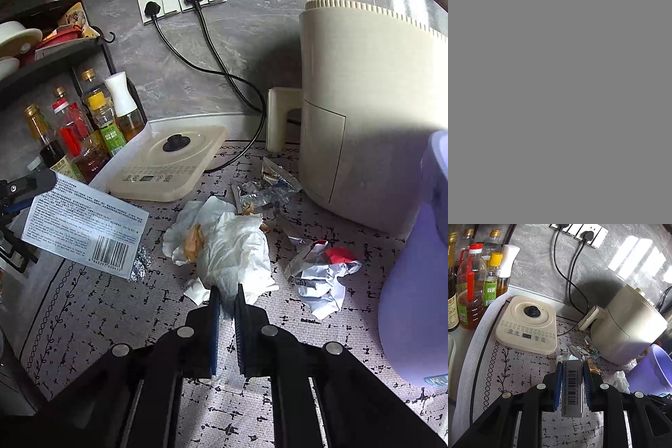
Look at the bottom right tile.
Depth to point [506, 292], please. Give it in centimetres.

Close to 34.2cm.

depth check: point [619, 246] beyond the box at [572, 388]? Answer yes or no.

yes

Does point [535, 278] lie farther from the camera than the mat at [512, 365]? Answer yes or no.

yes

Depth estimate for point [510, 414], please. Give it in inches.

2.2in, roughly.

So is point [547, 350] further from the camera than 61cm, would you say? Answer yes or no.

no

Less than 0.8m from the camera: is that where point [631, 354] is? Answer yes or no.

yes

